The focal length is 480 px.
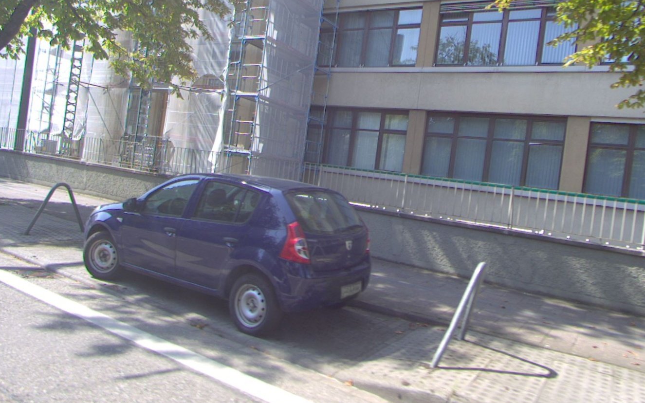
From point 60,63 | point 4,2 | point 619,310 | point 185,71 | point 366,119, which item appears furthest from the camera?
point 60,63

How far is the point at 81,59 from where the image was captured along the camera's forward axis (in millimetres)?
20423

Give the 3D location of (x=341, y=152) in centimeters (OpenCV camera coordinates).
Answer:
(87, -211, 2112)

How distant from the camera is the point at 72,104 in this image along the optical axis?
67.0 ft

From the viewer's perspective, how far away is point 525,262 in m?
7.88

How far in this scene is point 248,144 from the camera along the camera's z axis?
63.2 ft

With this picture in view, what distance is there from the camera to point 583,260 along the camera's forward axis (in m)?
7.42

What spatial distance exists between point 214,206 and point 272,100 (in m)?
12.6

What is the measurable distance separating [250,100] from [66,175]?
22.4ft

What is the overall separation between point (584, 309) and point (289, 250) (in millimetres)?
5002

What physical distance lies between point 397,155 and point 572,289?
12.6 m

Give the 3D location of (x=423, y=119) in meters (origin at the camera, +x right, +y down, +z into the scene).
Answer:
(3.97, -3.09, 18.60)

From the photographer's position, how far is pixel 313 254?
4796mm

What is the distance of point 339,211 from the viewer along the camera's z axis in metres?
5.48

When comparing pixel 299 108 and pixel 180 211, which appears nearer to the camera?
pixel 180 211

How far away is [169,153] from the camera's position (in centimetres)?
2200

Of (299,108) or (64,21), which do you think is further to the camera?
(299,108)

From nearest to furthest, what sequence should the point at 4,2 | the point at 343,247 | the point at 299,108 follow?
the point at 343,247, the point at 4,2, the point at 299,108

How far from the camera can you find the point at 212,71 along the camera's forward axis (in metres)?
20.3

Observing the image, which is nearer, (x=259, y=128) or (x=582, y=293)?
(x=582, y=293)

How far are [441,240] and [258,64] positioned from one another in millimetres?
10905

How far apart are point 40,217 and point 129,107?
15.0m

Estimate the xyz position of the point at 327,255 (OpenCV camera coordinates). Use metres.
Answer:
(0.06, 0.53, 4.93)
